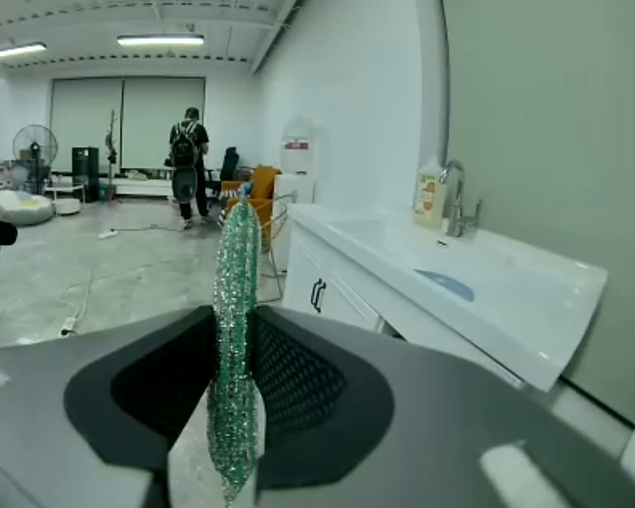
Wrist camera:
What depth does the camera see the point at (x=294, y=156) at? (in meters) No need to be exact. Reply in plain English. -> From where the picture was taken, the point at (x=294, y=156) is about 1.85m away.
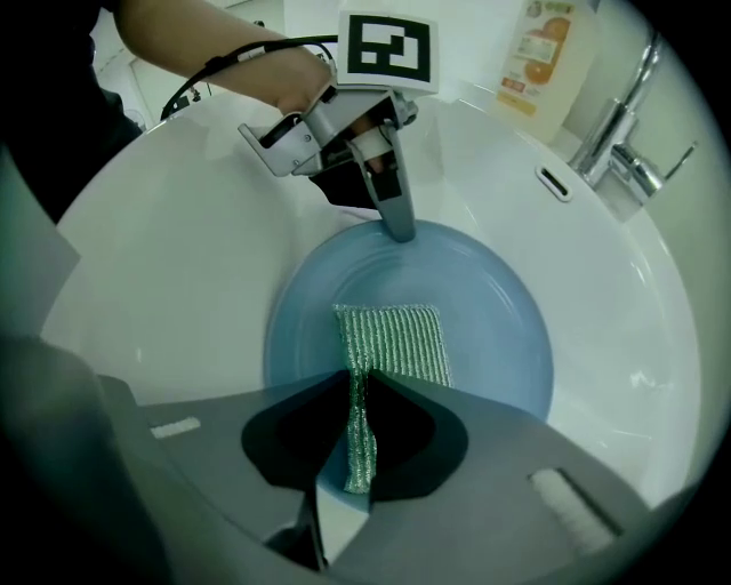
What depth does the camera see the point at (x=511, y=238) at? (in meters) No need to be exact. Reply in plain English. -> From where the picture was taken, the point at (x=511, y=238) is about 0.17m away.
